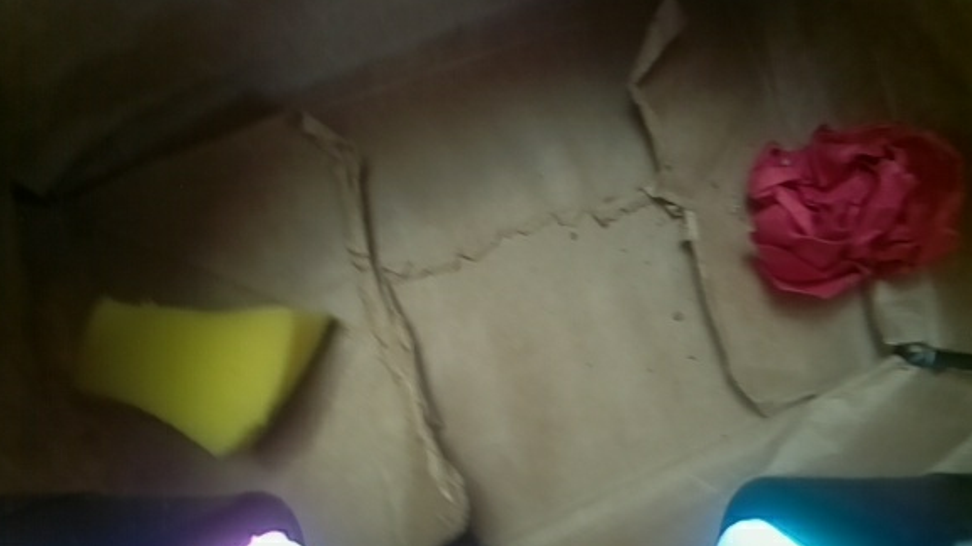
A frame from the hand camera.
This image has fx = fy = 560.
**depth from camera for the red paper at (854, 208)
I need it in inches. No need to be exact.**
That's 7 inches.

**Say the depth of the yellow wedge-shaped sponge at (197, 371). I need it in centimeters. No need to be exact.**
Depth: 17 centimeters.

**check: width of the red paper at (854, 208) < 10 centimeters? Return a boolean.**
true

